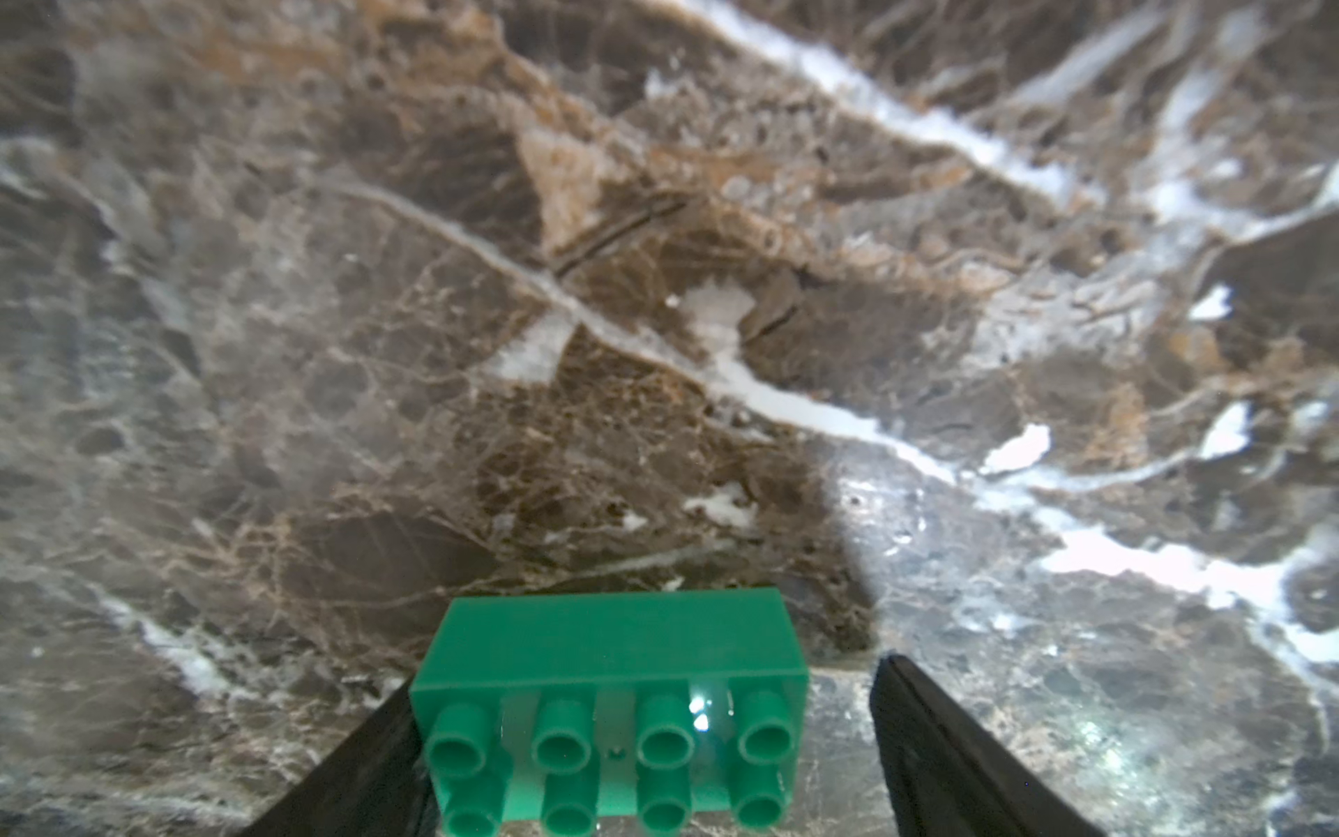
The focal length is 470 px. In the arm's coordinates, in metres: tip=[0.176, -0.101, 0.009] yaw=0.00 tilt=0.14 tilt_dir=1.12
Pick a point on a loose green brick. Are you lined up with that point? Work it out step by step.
Loose green brick: at (616, 655)
Where the gripper would land: (663, 683)
Error right in the image ~ -0.008 m
Error up in the image ~ 0.022 m
Image right, in the arm's axes = (cos(yaw), sin(yaw)) = (cos(0.00), sin(0.00)) = (1.000, 0.000)
Image up, in the arm's axes = (-sin(yaw), cos(yaw)) = (0.000, 1.000)
Move = error right * image right + error up * image up = -0.008 * (1.000, 0.000) + 0.022 * (0.000, 1.000) = (-0.008, 0.022) m
Goal = tip + move = (0.176, -0.101) + (-0.008, 0.022) = (0.168, -0.079) m
Length of the move = sqrt((-0.008)**2 + 0.022**2) = 0.023 m
Lined up (within 0.02 m)? 0.023 >= 0.02, so no
